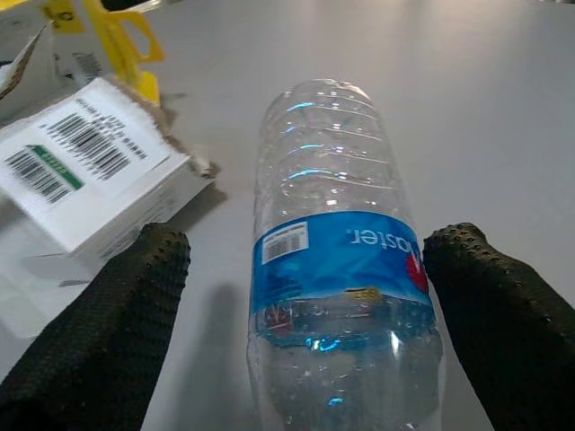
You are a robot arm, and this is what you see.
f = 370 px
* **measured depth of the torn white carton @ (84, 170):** 14 centimeters
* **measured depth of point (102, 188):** 14 centimeters
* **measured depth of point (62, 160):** 14 centimeters
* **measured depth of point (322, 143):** 11 centimeters
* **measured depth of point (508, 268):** 7 centimeters
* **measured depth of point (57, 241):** 13 centimeters
